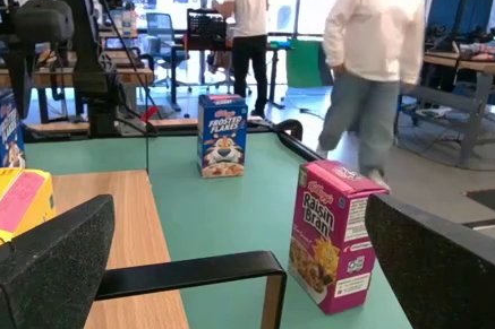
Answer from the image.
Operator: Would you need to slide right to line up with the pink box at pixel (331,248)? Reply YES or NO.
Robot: YES.
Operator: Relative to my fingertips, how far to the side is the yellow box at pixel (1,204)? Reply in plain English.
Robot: The lateral offset of the yellow box at pixel (1,204) from the gripper fingertips is 10.0 cm to the left.
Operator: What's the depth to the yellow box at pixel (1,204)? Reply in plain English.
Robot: The range from the camera to the yellow box at pixel (1,204) is 15.5 cm.
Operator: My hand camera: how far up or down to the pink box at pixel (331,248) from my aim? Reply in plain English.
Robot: On the wrist cam picture, the pink box at pixel (331,248) is away from where the fingers aim, vertically, by 13.2 cm down.
